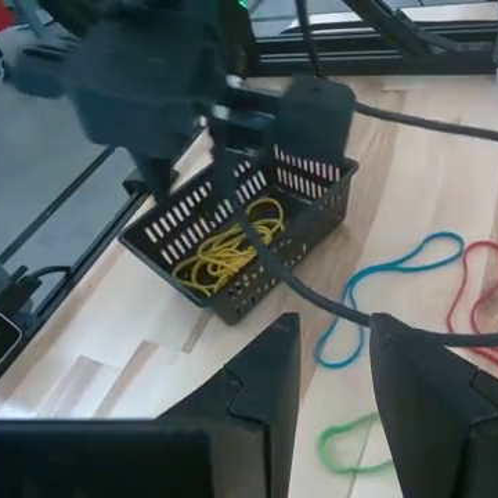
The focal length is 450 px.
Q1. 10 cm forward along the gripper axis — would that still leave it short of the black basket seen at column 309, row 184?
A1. yes

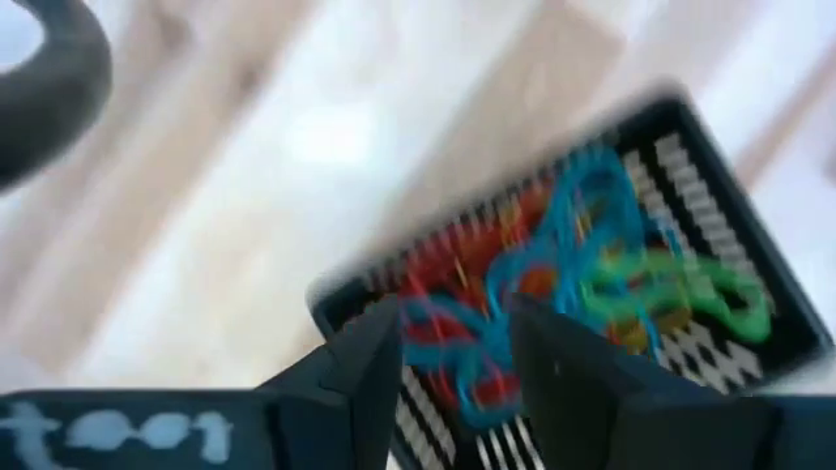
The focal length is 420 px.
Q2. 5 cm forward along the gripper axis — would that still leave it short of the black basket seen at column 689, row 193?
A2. yes

